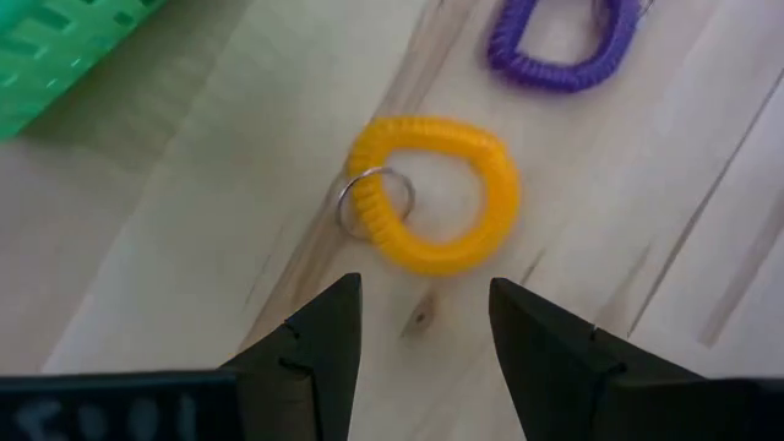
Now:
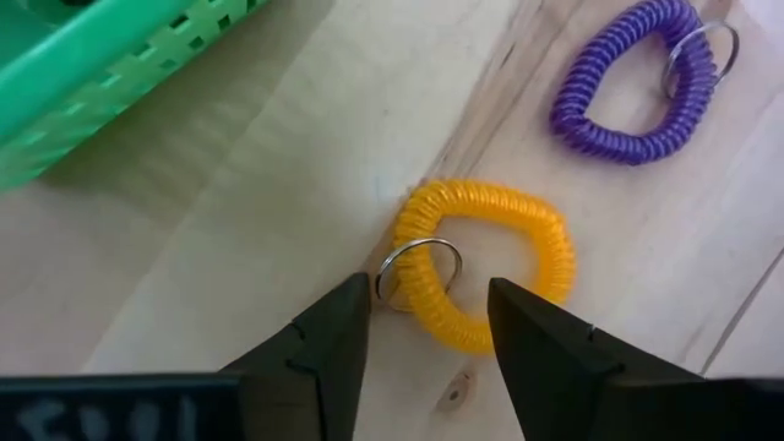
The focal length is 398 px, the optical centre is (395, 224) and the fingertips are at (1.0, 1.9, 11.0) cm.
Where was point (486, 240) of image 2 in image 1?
[435, 169]
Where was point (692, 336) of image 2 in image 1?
[640, 258]
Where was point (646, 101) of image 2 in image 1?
[578, 33]
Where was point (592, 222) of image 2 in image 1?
[534, 149]
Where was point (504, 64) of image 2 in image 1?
[440, 6]
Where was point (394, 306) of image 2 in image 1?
[358, 235]
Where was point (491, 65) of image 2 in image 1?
[429, 7]
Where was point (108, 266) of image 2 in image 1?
[93, 212]
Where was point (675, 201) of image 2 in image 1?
[613, 127]
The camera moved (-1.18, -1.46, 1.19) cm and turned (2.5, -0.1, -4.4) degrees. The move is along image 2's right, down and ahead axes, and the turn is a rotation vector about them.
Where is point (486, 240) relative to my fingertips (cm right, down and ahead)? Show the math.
Same point in image 1: (435, 169)
Lens distortion: small
With the camera's turn undone = (435, 169) rotated by (-2.5, 0.1, 4.4) degrees = (439, 190)
Shift in y = 190 − 240 = -50 px
Pixels from centre = 190 − 224 = -34 px
Depth = (focal length × move down − pixels from centre × move ahead) / shift = (398 × (-1.46) − (-34) × 1.19) / (-50) = (-581.08 − (-40.46)) / (-50) = -540.62 / (-50) = 10.8 cm
Right of the camera = (x − centre x) × depth / focal length = (486 − 395) × 10.8 / 398 = 2.5 cm
Down from the camera = (y − centre y) × depth / focal length = (240 − 224) × 10.8 / 398 = 0.4 cm
From the fingertips = (right, down, depth) − fingertips = (2.5, 0.4, 10.8) − (1.0, 1.9, 11.0) = (1.5, -1.5, -0.2) cm
Would the fingertips close on that exact spot? maybe
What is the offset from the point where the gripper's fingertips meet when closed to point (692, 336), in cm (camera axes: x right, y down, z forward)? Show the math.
Same point in image 1: (640, 258)
Lens distortion: small
With the camera's turn undone = (640, 258) rotated by (-2.5, 0.1, 4.4) degrees = (638, 294)
Shift in x = 638 − 692 = -54 px
Pixels from centre = 638 − 395 = 243 px
Depth = (focal length × move right − pixels from centre × move ahead) / shift = (398 × (-1.18) − 243 × 1.19) / (-54) = (-469.64 − 289.17) / (-54) = -758.81 / (-54) = 14.1 cm
Right of the camera ≈ 10.7 cm
Down from the camera ≈ 4.0 cm
From the fingertips = (right, down, depth) − fingertips = (10.7, 4.0, 14.1) − (1.0, 1.9, 11.0) = (9.7, 2.1, 3.1) cm
Would the fingertips close on that exact spot? no
